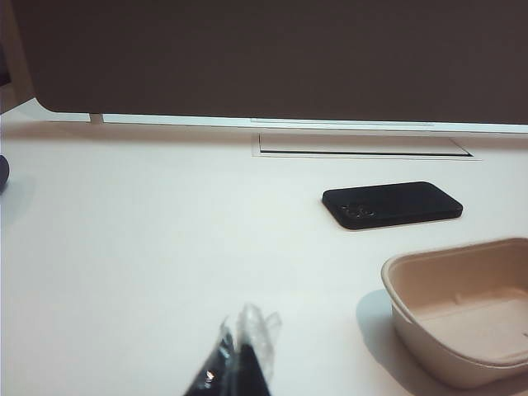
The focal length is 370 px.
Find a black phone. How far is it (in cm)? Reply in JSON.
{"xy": [392, 204], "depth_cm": 47.0}
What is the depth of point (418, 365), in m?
0.275
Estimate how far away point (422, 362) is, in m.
0.267
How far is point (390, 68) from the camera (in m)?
0.685
